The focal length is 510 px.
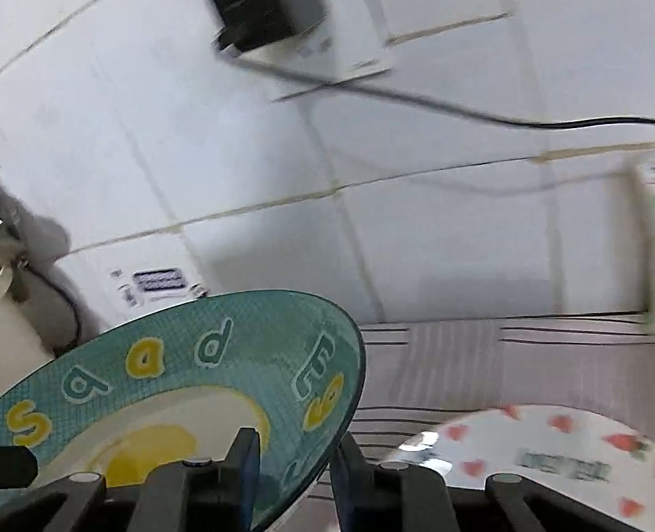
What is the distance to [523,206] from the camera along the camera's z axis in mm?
327

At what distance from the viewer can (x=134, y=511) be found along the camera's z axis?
0.072m

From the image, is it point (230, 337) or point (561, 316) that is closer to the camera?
point (230, 337)

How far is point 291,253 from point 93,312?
0.890 feet

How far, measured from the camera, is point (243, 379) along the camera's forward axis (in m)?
0.196

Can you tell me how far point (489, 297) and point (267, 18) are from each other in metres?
0.252

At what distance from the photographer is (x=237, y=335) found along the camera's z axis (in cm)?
21.2

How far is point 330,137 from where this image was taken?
34.0cm

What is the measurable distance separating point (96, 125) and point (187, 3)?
5.46 inches

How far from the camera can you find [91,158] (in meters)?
0.409

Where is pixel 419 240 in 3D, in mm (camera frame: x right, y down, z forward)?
(65, -18, 368)

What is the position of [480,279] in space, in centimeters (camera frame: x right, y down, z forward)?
(11.2, 0.8, 37.0)

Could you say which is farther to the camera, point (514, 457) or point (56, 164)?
point (56, 164)

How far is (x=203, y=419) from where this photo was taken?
18.6 centimetres

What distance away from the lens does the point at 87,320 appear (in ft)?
1.800

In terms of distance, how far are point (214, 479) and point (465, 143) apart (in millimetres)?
274

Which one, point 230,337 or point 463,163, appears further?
point 463,163
